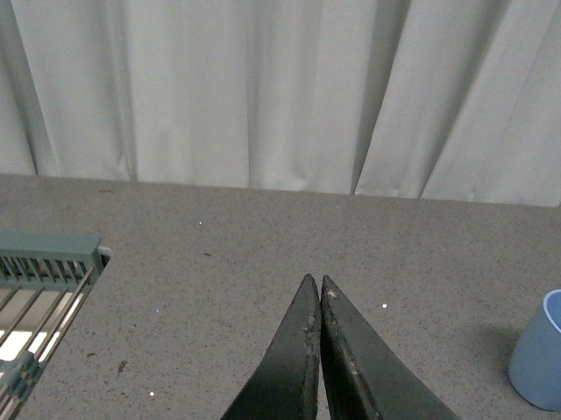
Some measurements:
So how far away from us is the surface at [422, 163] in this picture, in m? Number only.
0.628

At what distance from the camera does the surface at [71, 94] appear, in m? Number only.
0.551

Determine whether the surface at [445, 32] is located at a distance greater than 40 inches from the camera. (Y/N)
N

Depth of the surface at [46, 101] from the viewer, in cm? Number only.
55.0

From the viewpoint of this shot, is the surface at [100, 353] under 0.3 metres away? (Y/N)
N

